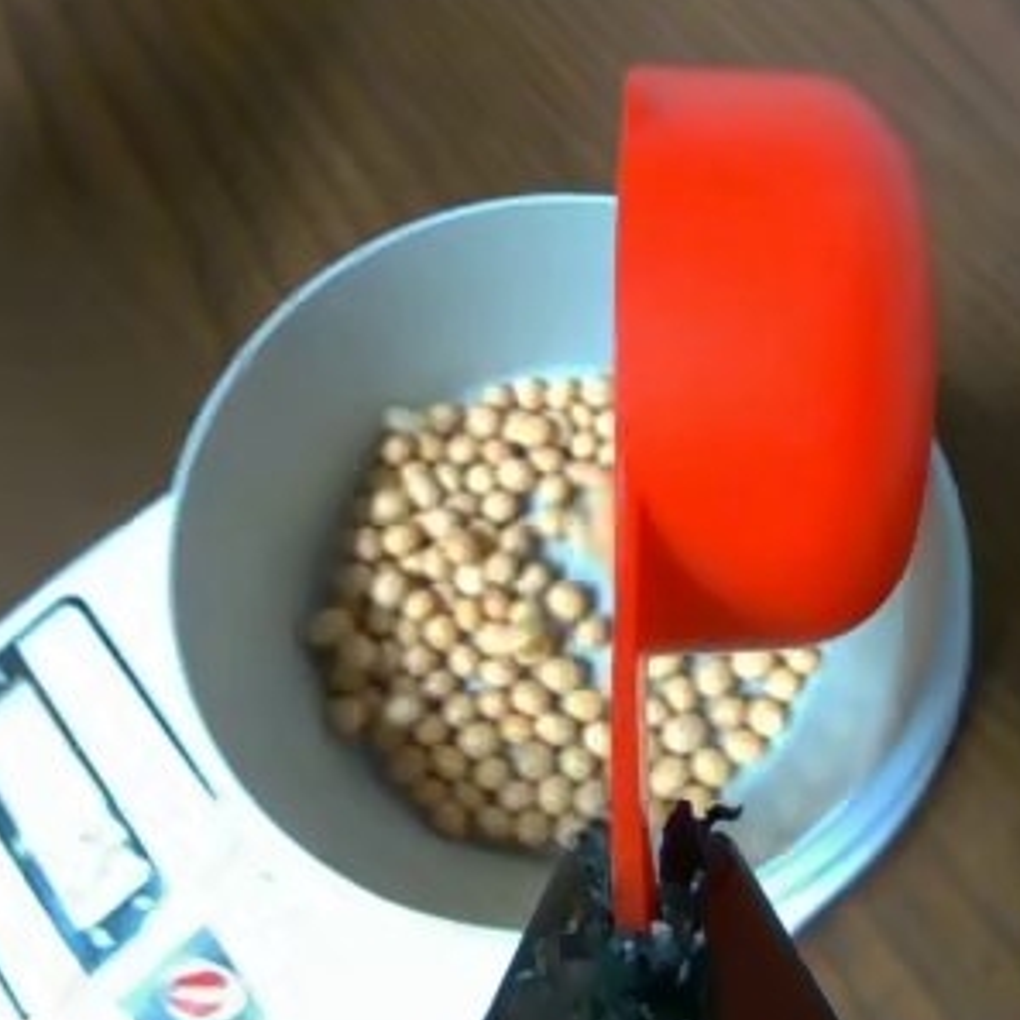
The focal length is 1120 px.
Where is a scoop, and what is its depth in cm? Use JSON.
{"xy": [771, 242], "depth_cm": 10.3}
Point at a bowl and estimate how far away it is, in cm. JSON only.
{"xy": [465, 303], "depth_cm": 20.4}
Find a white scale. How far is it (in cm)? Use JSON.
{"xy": [235, 1007], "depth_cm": 21.2}
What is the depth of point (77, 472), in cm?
27.1
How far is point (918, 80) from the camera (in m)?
0.299
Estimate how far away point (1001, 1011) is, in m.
0.224
